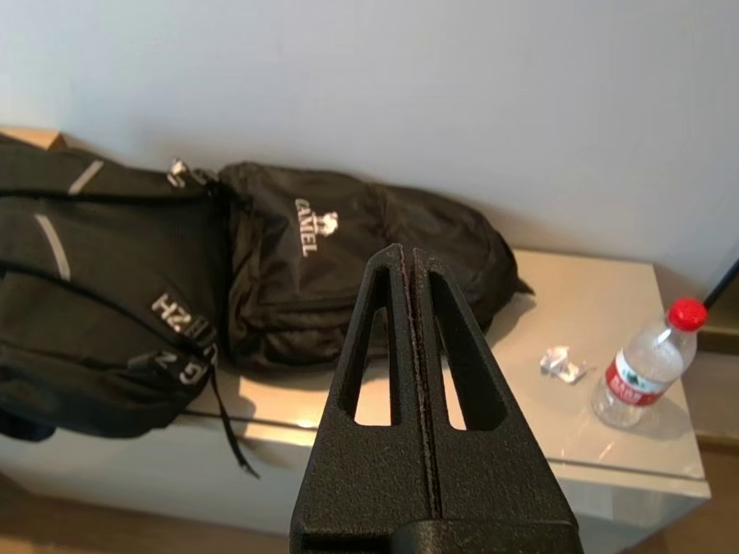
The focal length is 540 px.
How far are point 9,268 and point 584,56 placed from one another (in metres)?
0.631

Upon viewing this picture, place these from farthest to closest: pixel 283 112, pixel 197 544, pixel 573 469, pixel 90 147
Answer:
pixel 197 544, pixel 90 147, pixel 283 112, pixel 573 469

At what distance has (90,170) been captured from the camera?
1.967 feet

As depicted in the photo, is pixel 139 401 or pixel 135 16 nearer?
pixel 139 401

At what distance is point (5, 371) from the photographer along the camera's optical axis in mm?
477

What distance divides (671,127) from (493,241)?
0.816ft

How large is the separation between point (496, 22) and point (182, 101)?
15.99 inches

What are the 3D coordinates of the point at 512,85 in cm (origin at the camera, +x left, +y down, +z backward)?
(-16.8, -22.5, -63.0)

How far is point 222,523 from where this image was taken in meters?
1.032

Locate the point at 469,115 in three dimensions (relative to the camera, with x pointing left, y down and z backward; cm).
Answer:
(-12.5, -20.1, -66.8)

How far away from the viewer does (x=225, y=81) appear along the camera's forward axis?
2.211ft

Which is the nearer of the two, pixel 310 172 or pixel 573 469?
pixel 573 469

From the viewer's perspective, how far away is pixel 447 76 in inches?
24.90

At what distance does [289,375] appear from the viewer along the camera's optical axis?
0.665 meters

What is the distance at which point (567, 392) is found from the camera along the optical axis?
0.665 metres

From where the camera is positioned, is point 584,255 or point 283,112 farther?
point 584,255

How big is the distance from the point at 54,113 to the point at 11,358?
1.384 feet

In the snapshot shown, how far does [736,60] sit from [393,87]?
37.5 cm

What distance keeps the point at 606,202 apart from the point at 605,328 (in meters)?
0.174

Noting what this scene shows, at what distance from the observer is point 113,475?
0.892 metres

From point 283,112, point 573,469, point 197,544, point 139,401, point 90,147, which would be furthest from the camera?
point 197,544

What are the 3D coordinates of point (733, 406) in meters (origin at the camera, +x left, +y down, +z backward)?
(-0.746, 0.265, -1.089)

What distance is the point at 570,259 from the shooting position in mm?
811
